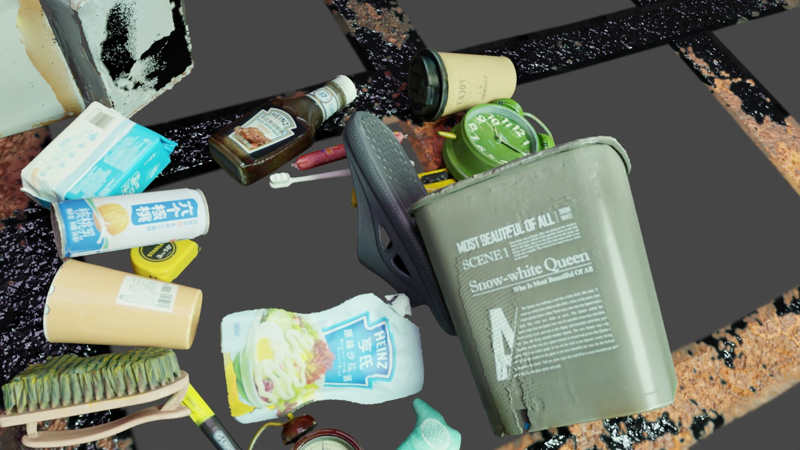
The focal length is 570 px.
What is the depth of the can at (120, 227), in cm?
56.1
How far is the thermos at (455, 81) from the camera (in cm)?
75.3
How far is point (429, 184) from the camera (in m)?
0.692
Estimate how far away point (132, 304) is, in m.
0.506
